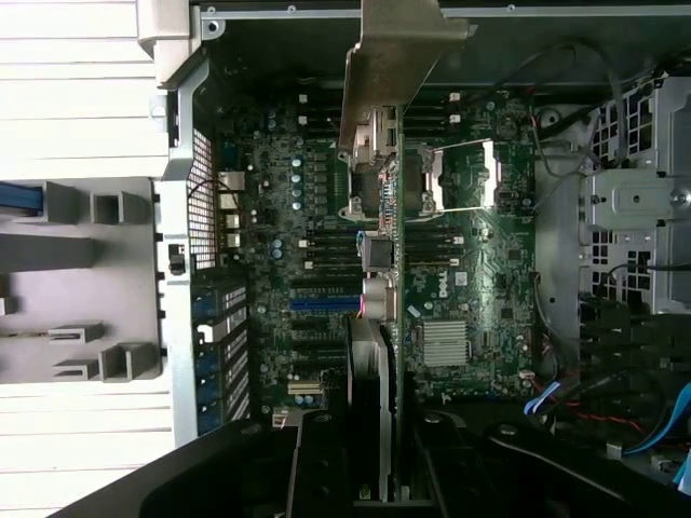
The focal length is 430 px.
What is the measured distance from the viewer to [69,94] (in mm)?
427

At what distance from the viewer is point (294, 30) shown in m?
0.284

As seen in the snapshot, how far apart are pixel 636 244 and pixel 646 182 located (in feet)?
0.180

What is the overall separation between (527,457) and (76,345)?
0.462 m

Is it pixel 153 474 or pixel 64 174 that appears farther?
pixel 64 174

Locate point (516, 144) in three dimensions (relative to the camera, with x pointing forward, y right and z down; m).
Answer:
(0.417, 0.170, -0.119)

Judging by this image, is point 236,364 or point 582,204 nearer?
point 236,364

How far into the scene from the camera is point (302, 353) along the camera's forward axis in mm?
421

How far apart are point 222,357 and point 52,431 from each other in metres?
0.269

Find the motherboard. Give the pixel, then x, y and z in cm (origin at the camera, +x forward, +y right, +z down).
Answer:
(475, 270), at (42.1, 13.0, 0.6)

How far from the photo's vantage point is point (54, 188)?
0.395 meters

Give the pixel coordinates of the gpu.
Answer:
[389,270]

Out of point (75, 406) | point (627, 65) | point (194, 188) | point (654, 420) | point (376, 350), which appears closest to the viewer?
point (376, 350)

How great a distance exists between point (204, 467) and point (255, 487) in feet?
0.056

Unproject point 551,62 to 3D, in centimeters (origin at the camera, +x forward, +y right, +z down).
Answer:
(35.4, 17.4, -17.0)

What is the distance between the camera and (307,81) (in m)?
0.394

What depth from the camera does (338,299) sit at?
41.8 centimetres

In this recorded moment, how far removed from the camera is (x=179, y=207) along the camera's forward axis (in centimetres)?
26.6

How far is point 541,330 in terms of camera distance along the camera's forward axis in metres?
0.424
